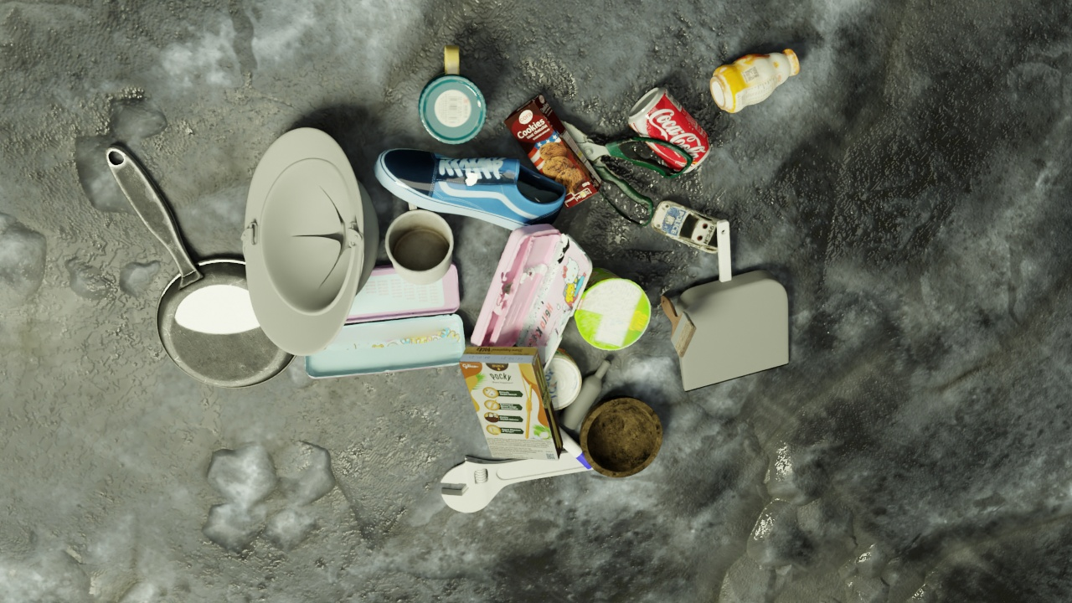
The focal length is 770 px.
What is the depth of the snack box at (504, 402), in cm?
105.6
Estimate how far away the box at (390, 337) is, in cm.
103.4
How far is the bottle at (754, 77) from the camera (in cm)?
99.5
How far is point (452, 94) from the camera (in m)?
0.890
